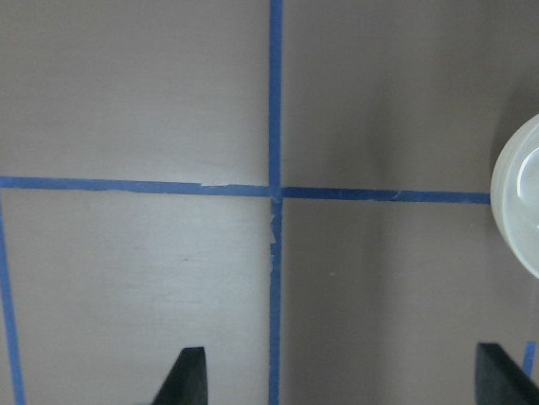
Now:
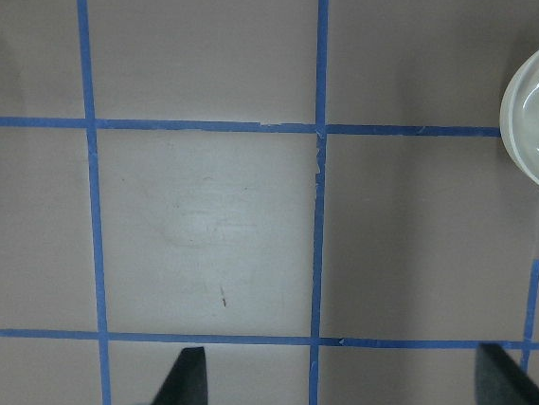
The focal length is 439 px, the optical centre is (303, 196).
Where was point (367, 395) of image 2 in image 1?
out of view
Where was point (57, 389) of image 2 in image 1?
out of view
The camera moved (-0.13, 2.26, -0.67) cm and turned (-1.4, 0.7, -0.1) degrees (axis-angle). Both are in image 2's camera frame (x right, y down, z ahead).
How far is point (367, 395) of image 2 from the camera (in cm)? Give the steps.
Match in image 1: out of view, so can't triangulate
Estimated depth ~ 51.0 cm
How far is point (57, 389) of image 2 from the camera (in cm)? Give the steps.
Match in image 1: out of view, so can't triangulate
Estimated depth ~ 51.1 cm
